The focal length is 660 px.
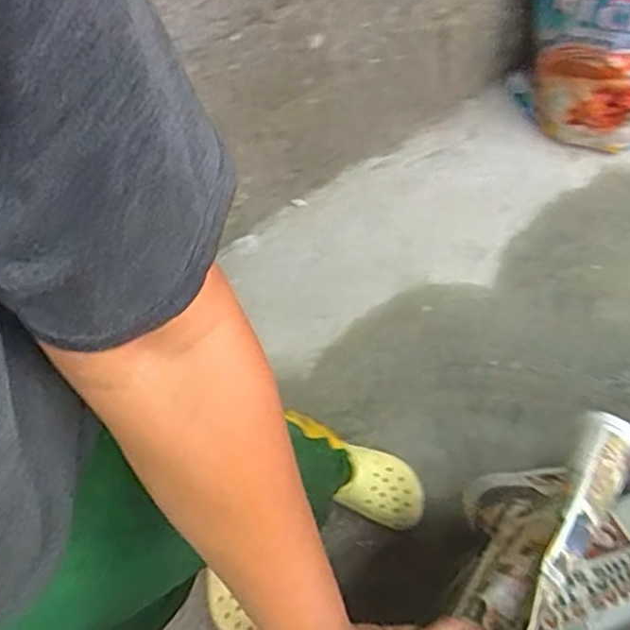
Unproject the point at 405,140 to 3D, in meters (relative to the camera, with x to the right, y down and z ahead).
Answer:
(0.217, -0.418, 1.531)

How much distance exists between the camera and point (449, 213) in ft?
4.843

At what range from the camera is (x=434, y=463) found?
4.130ft

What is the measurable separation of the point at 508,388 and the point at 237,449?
104.5 centimetres

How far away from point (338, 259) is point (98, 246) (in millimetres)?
1226

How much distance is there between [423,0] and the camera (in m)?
1.203

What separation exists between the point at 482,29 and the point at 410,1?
25.9 centimetres

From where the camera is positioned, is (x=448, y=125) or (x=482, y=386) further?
(x=448, y=125)

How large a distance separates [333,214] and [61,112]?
132.5 centimetres

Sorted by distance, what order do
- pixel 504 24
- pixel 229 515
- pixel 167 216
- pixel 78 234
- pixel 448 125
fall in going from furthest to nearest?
pixel 448 125, pixel 504 24, pixel 229 515, pixel 167 216, pixel 78 234

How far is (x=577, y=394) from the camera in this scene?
1.270 meters

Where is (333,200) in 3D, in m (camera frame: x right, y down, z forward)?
(0.046, -0.269, 1.531)

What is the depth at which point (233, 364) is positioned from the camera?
352 millimetres

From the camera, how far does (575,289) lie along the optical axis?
4.443ft

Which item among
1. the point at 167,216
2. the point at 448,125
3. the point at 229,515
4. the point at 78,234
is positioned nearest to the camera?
the point at 78,234

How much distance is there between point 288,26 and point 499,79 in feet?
1.988

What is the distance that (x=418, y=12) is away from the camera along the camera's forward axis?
1.225 m

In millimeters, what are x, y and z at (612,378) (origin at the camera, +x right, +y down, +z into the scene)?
(590, 126, 1274)

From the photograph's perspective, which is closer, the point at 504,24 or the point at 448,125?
the point at 504,24

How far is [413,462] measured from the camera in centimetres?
126.9

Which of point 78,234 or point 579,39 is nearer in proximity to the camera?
point 78,234

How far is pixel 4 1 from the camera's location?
0.183 m

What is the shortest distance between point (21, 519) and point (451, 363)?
3.614ft
